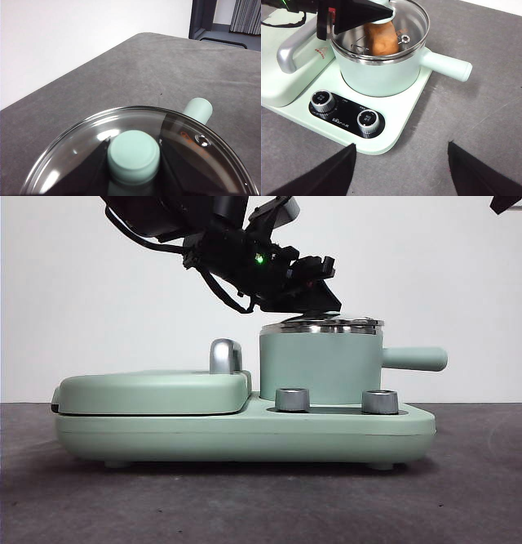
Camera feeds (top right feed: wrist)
Work out how much the end effector should move sideways and vertically to point at the pot at pixel <377, 75>. left: 37 mm; up: 5 mm
So how far away from us is the pot at pixel <377, 75> in this picture? 292 mm
Across and up/down, how far is the orange-brown potato at pixel <382, 38> from where the TCP is pointing? left: 31 mm; up: 56 mm
Side of the lid at pixel <409, 19> with respect to the end effector: left or right? right
Tell me whether the jaws would still fall short of the lid at pixel <409, 19> once pushed 600 mm along their axis. no
